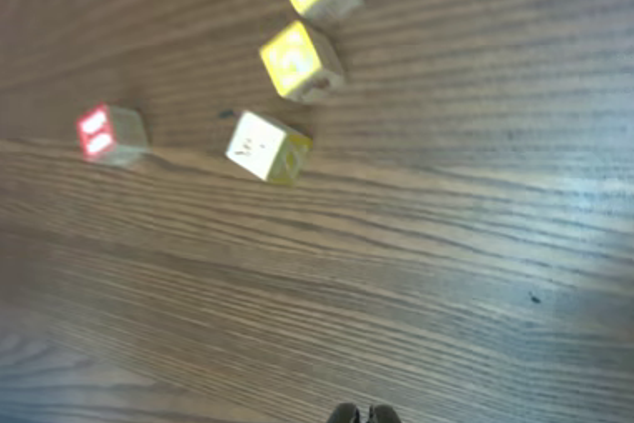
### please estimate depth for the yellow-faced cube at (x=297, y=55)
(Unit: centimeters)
about 28.7 cm

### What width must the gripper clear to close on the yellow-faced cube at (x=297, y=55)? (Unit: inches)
about 1.5 in

